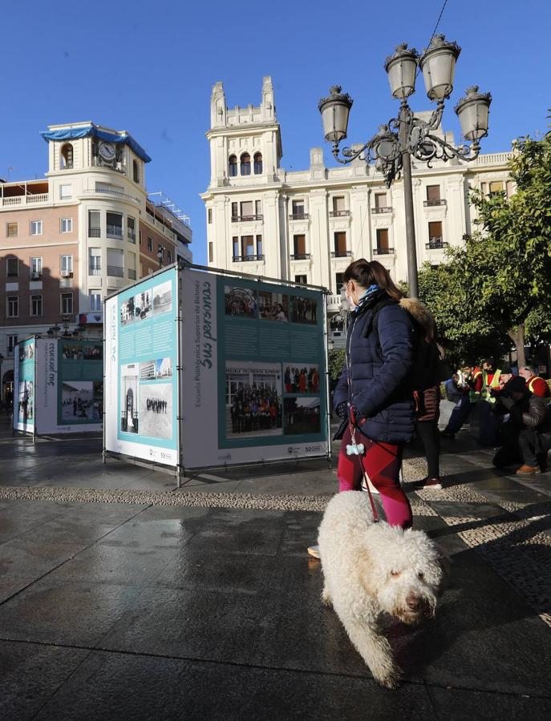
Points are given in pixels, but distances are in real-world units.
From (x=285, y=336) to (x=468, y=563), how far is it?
4.01 m

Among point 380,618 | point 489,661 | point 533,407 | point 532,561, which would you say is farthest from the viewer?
point 533,407

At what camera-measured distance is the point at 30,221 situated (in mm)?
43875

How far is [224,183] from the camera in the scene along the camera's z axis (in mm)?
41125

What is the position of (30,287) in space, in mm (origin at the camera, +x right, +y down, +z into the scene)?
(-22044, -6541, 43406)

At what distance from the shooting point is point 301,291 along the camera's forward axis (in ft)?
23.1

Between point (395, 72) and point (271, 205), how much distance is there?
1316 inches

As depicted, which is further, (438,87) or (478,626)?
(438,87)

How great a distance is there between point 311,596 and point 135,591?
3.47ft

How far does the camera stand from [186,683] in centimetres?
200

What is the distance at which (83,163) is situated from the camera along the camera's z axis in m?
43.5

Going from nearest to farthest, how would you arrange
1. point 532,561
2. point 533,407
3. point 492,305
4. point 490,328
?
point 532,561
point 533,407
point 492,305
point 490,328

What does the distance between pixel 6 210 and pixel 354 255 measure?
31.8m

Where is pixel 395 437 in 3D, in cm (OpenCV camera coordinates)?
(68, 44, 275)

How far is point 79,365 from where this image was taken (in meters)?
12.2

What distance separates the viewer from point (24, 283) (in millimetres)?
43531

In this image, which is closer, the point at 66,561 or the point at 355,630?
the point at 355,630

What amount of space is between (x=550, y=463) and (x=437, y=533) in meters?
4.53

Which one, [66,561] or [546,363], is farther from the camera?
[546,363]

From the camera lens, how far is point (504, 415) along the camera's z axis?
7.74 meters

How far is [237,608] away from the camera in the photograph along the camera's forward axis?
8.82 feet

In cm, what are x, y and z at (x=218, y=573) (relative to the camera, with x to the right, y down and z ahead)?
(-38, 140, 317)

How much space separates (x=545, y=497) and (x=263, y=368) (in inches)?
142
